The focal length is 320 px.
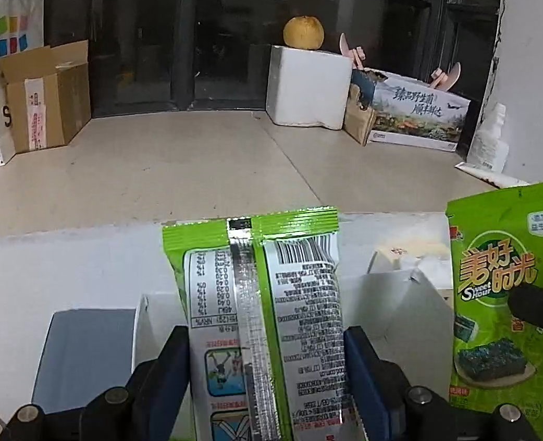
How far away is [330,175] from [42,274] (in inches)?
17.18

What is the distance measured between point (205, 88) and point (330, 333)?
81.5cm

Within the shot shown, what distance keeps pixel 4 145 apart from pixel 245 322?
2.136 feet

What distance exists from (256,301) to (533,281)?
5.51 inches

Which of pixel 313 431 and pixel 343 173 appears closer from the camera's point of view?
pixel 313 431

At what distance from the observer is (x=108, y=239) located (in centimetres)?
32.7

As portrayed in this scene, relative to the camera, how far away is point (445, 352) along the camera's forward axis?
271 mm

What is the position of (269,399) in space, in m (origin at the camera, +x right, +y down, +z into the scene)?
(-0.001, 0.062, 0.099)

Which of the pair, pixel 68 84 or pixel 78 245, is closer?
pixel 78 245

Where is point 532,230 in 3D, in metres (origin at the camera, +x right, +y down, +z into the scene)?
(0.135, 0.001, 0.125)

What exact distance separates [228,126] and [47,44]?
57.1 cm

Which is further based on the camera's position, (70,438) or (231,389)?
(231,389)

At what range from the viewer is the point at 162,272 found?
1.206 feet

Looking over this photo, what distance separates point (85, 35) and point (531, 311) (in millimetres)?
951

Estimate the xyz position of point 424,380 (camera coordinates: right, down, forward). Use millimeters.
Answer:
(167, 169, 286)

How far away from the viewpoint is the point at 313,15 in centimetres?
73.8

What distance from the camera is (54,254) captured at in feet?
1.036

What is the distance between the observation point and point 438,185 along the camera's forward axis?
0.533m

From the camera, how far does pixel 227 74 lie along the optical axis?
0.790 m

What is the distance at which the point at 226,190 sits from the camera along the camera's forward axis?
0.415m

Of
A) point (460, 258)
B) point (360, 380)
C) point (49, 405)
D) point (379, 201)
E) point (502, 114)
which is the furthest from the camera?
point (502, 114)

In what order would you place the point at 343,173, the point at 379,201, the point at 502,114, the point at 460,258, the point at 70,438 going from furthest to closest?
the point at 502,114 > the point at 343,173 > the point at 379,201 > the point at 460,258 > the point at 70,438

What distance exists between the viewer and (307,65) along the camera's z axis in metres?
0.631
